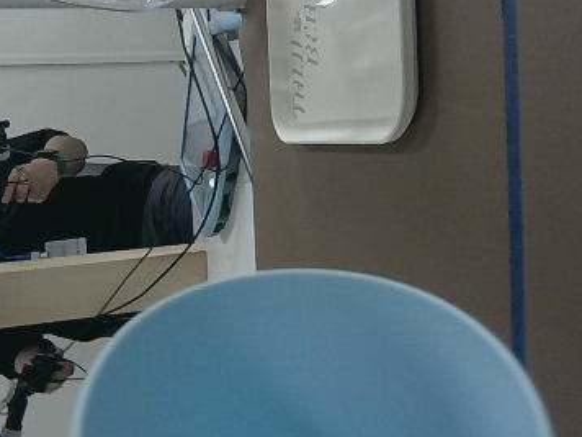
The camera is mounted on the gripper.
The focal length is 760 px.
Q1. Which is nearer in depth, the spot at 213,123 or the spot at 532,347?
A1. spot at 532,347

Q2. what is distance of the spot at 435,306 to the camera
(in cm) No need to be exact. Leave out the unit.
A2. 20

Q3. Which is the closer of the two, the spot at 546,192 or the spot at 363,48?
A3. spot at 546,192

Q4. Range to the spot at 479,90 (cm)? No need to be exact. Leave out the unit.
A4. 39

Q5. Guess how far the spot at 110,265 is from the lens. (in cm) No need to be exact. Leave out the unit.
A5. 129

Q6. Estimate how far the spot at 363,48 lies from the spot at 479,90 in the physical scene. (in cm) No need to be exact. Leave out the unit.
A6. 13

